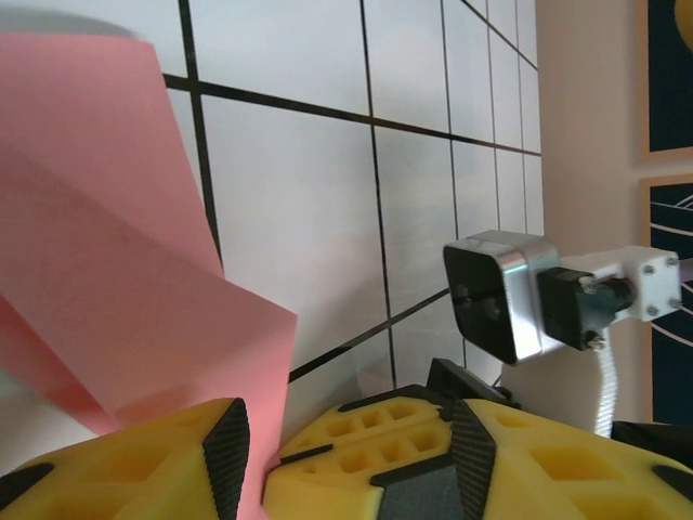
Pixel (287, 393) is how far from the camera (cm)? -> It's 15.7 centimetres away.
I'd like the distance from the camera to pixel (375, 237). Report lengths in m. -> Around 0.207 metres.
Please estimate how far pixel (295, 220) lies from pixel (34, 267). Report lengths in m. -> I get 0.086 metres.
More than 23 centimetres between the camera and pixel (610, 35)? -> yes
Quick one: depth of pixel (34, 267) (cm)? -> Estimated at 9.1 centimetres.
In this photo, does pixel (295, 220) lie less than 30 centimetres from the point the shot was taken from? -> yes
